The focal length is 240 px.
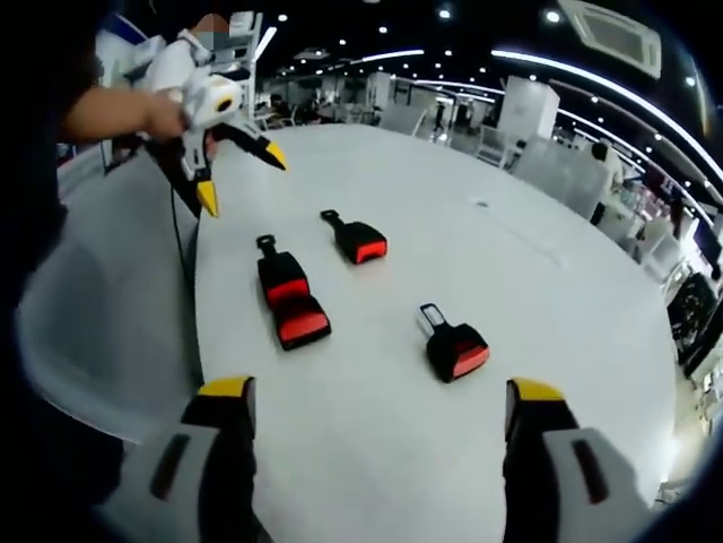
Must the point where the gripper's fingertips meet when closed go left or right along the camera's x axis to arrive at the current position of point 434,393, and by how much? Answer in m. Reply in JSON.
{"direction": "right", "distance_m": 0.053}

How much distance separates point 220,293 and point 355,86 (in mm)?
5719

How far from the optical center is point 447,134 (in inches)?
145.94

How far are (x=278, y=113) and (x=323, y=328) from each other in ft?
17.521

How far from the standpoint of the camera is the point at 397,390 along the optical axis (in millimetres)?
189

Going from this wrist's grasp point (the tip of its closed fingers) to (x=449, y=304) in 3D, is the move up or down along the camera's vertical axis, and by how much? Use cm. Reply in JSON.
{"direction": "up", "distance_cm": 2.9}

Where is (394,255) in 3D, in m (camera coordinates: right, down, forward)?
(0.035, -0.032, 0.337)

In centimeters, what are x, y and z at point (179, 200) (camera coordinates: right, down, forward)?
(-37.8, -15.2, 34.3)

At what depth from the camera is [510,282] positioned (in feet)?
1.029

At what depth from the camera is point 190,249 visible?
330mm

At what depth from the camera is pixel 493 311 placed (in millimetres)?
267

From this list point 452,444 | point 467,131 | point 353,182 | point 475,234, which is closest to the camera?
point 452,444

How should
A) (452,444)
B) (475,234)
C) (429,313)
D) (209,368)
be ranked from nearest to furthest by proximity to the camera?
(452,444) < (209,368) < (429,313) < (475,234)

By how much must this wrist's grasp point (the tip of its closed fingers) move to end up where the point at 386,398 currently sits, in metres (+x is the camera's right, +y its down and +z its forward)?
(0.010, 0.040, 0.058)

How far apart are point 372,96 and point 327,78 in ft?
3.705

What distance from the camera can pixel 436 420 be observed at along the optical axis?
0.555 ft

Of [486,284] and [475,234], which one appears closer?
[486,284]

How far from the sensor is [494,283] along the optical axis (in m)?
0.308

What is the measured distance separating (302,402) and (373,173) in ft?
1.994

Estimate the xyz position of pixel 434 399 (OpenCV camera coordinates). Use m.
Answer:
(0.056, 0.107, 0.184)

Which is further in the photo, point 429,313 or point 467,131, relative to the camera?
point 467,131

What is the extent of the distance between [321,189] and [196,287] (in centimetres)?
35.4

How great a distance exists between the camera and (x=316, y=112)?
157.05 inches

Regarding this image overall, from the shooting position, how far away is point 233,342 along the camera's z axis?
8.13 inches

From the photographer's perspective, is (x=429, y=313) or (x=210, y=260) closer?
(x=429, y=313)

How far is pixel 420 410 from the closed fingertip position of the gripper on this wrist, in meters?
0.081

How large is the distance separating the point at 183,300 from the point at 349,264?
0.781ft
